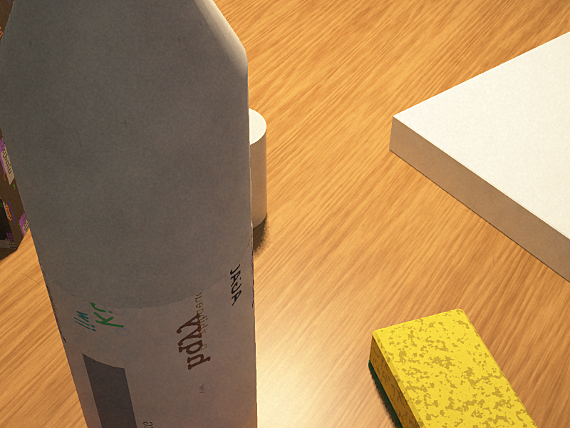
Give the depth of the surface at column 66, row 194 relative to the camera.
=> 26.2 centimeters
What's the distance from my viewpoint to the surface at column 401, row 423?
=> 43.0 centimeters
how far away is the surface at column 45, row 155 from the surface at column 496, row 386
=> 27.3 centimeters
